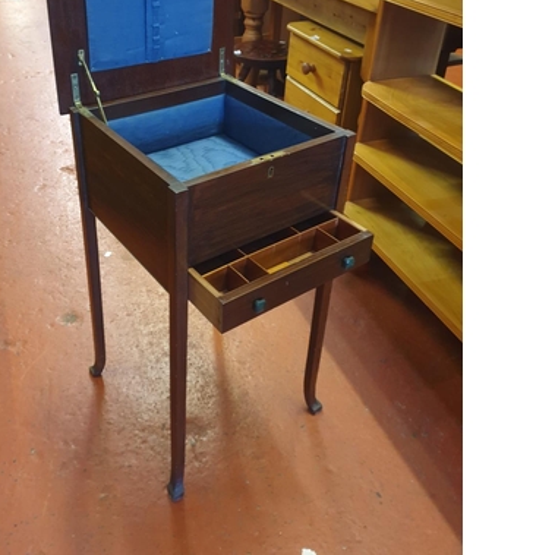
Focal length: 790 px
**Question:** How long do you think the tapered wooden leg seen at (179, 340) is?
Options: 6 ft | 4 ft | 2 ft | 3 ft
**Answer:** 2 ft

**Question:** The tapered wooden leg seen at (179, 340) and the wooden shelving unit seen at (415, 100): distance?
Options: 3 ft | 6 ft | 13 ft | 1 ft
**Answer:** 3 ft

